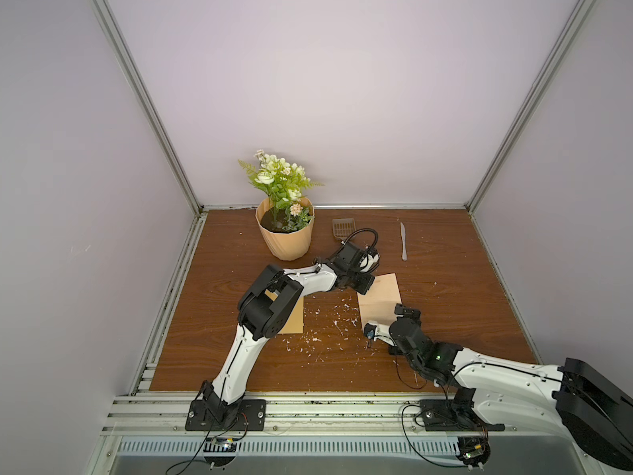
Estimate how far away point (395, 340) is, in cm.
65.5
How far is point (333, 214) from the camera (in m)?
1.231
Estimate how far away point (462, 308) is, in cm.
94.3
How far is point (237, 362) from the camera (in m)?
0.609
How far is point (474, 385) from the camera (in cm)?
56.7
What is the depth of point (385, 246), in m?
1.109
